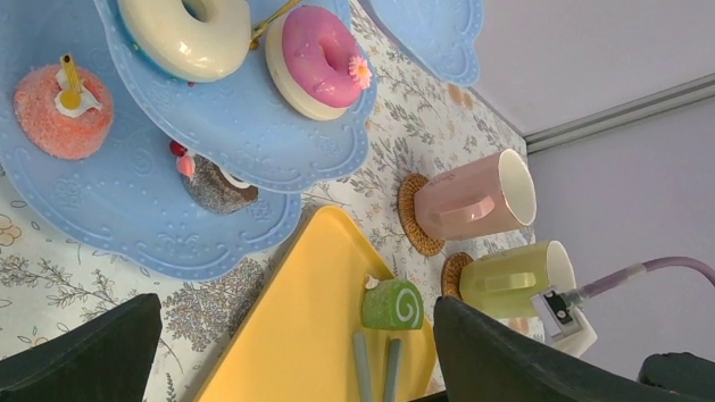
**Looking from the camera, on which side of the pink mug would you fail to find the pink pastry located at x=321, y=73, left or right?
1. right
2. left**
1.

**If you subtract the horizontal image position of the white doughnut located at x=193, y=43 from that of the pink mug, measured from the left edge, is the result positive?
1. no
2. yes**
2.

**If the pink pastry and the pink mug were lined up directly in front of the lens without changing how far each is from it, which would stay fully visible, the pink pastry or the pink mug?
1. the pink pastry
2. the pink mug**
1.

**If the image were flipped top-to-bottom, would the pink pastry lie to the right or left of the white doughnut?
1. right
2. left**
1.

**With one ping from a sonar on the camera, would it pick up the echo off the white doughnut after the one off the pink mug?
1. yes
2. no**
2.

